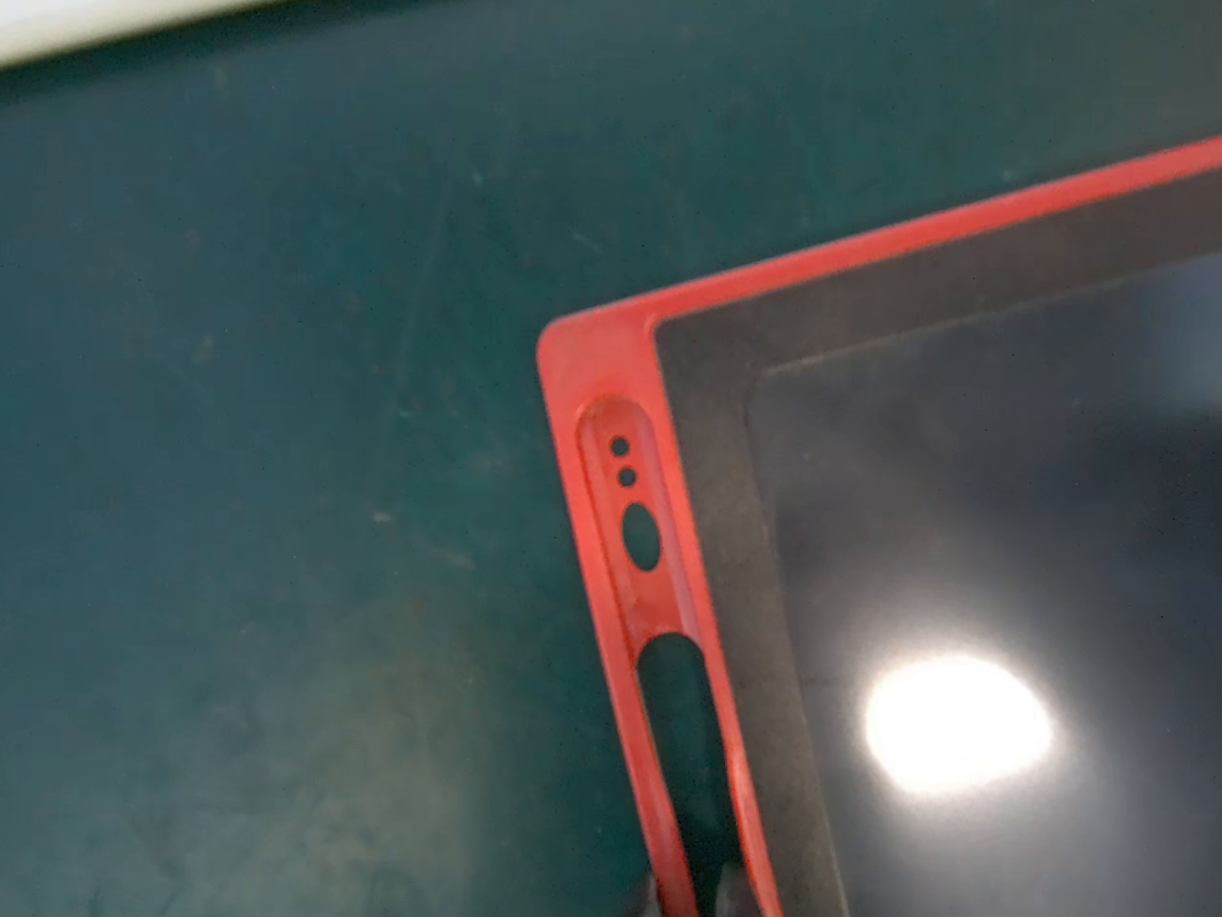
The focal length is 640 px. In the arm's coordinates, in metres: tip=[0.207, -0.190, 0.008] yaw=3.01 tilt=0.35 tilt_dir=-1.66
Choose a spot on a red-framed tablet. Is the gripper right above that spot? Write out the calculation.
Red-framed tablet: pixel (823, 403)
Spot straight below the gripper: (690, 879)
Gap right in the image ~ 0.018 m
Gap up in the image ~ 0.066 m
Image right, in the arm's axes = (cos(yaw), sin(yaw)) = (cos(3.01), sin(3.01)) = (-0.991, 0.131)
Image up, in the arm's axes = (-sin(yaw), cos(yaw)) = (-0.131, -0.991)
Move = gap right * image right + gap up * image up = 0.018 * (-0.991, 0.131) + 0.066 * (-0.131, -0.991) = (-0.026, -0.063) m
New position = tip + move = (0.207, -0.190) + (-0.026, -0.063) = (0.181, -0.253) m
Distance to move = sqrt((-0.026)**2 + (-0.063)**2) = 0.068 m
Lined up (within 0.02 m)? 0.068 >= 0.02, so no
